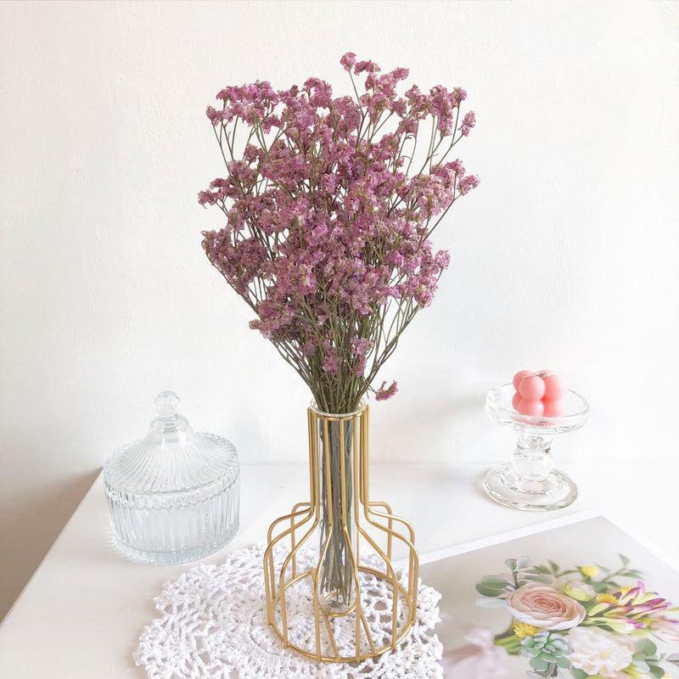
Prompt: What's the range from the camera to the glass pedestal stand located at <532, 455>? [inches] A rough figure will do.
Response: That's 38 in.

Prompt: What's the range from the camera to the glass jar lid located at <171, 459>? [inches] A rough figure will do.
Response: That's 35 in.

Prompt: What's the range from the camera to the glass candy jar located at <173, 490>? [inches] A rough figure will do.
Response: That's 34 in.

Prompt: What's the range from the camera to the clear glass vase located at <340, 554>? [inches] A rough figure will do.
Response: That's 30 in.

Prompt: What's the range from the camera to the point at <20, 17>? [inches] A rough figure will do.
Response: That's 35 in.

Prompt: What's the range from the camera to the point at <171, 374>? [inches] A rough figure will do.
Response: That's 39 in.

